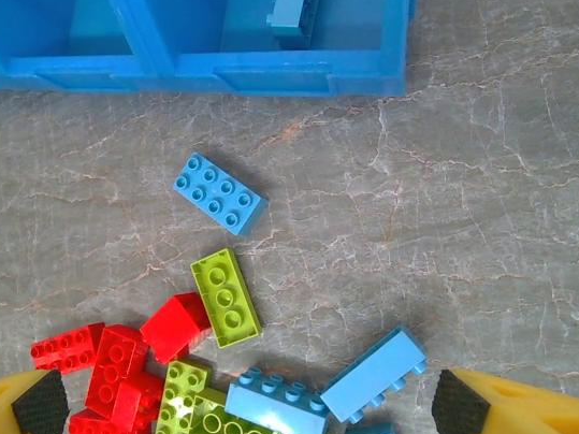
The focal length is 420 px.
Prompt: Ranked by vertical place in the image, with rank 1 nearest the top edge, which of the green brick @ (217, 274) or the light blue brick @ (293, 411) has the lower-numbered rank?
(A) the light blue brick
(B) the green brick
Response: B

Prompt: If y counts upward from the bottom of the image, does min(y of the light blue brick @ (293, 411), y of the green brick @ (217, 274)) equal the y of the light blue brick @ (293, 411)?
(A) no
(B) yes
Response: B

